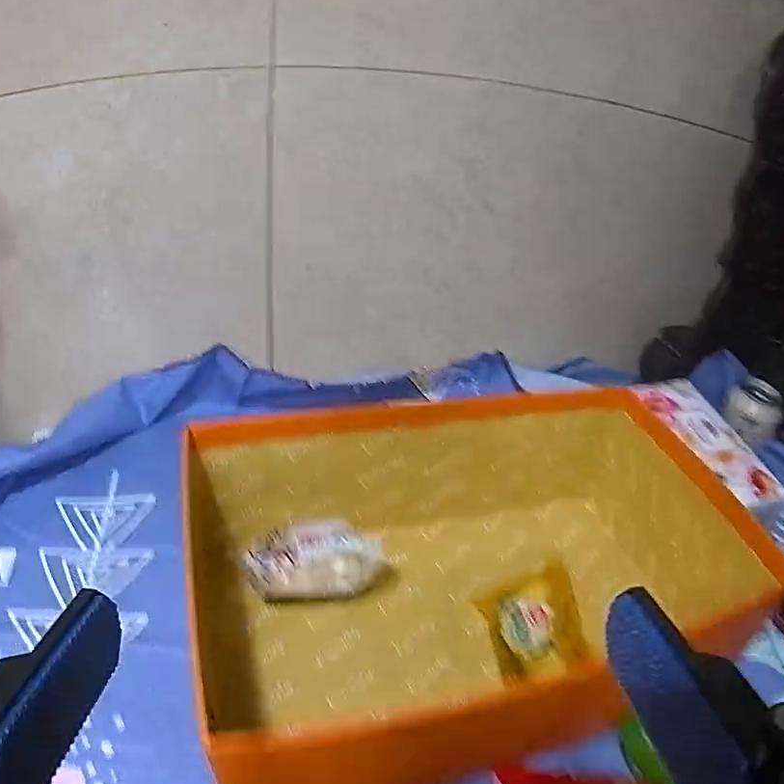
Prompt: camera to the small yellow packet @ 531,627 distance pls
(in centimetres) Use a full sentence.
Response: Seen from the camera, the small yellow packet @ 531,627 lies at a depth of 34.4 centimetres.

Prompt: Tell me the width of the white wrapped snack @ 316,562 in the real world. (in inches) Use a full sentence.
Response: To fit around the white wrapped snack @ 316,562, the fingers should spread 2.0 inches.

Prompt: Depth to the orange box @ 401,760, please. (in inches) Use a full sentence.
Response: The orange box @ 401,760 sits 9.3 inches from the camera.

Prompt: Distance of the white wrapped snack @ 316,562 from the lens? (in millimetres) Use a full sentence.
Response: From the lens, the white wrapped snack @ 316,562 is about 370 millimetres away.

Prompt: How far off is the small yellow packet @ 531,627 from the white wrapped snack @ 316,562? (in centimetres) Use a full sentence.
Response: The 3D distance between the white wrapped snack @ 316,562 and the small yellow packet @ 531,627 comes to 14.2 centimetres.

